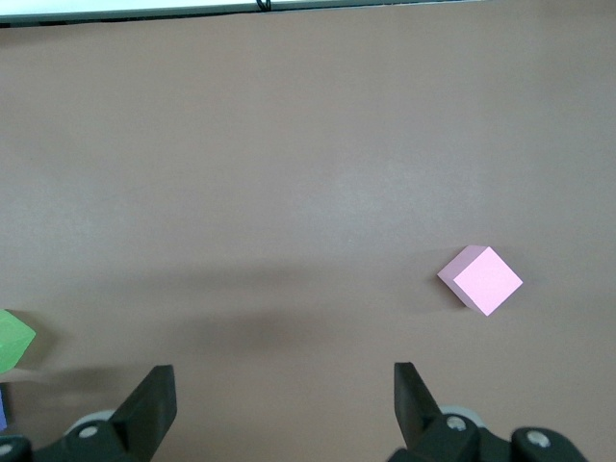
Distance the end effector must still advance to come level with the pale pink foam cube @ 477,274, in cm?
~27.2 centimetres
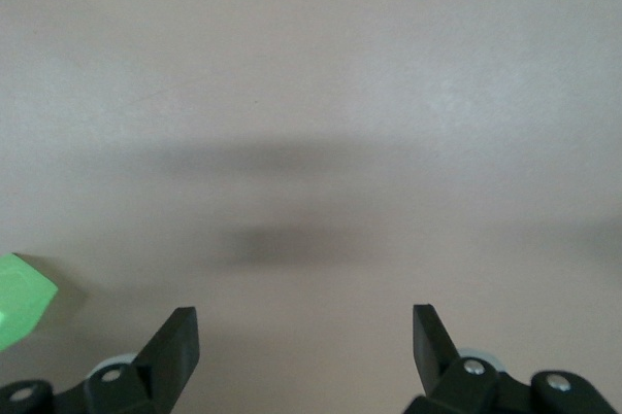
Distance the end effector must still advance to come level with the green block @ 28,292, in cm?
~19.9 centimetres
